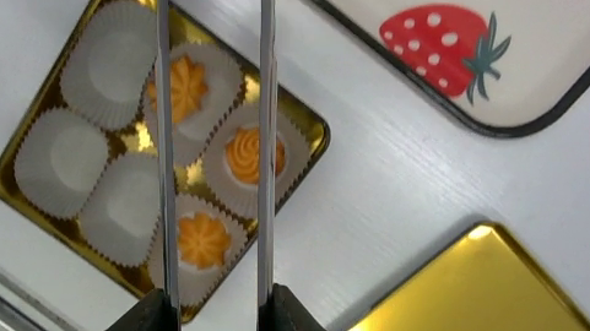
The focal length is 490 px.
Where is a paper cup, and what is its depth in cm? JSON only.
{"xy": [61, 153], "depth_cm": 35.1}
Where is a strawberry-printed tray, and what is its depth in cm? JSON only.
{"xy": [501, 25], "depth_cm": 31.2}
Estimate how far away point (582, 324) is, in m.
0.353
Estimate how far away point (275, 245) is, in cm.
36.9
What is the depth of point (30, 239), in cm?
39.0
